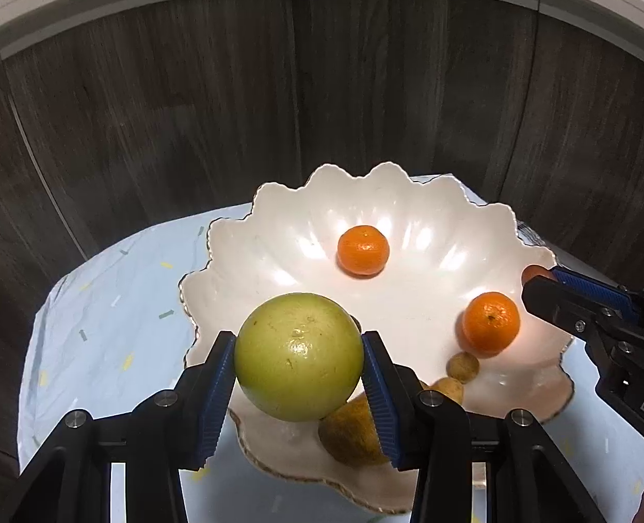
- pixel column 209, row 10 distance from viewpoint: 12.1 inches
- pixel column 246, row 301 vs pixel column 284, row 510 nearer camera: pixel column 284, row 510
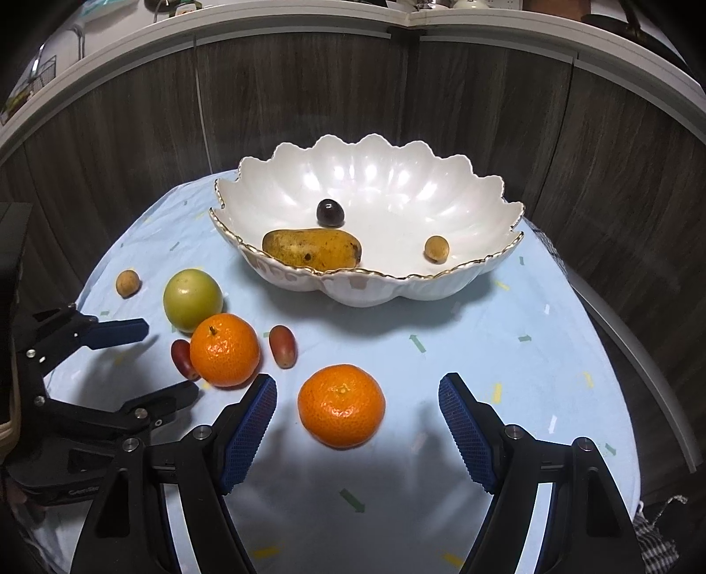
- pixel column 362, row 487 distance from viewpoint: 4.7 inches
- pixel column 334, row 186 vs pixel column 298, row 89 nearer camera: pixel column 334, row 186
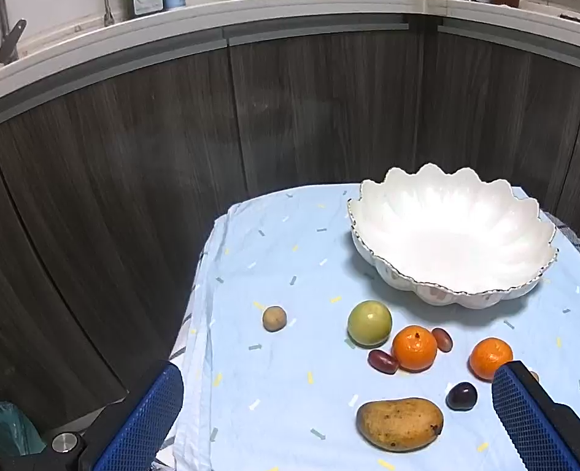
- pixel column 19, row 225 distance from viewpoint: 19.2 inches
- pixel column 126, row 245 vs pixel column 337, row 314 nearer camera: pixel column 337, row 314
